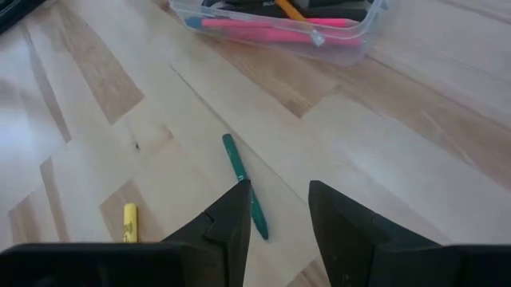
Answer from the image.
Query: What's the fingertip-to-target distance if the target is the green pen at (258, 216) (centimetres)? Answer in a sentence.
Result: I'd put it at 7.7cm.
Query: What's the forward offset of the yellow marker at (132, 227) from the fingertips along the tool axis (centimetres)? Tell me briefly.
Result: Approximately 7.0cm.
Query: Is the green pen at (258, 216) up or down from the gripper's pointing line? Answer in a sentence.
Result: The gripper should go down.
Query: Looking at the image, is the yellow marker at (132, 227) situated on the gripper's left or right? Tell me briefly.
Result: Left, judging by the image.
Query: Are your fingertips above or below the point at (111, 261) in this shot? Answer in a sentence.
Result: In the shot, the fingertips are above the point at (111, 261).
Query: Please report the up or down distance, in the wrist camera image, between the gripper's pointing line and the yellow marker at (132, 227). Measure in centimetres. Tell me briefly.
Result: Roughly 7.5cm down.
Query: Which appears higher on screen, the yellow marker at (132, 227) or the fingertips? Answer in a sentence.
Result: In the photo, the fingertips appear higher than the yellow marker at (132, 227).
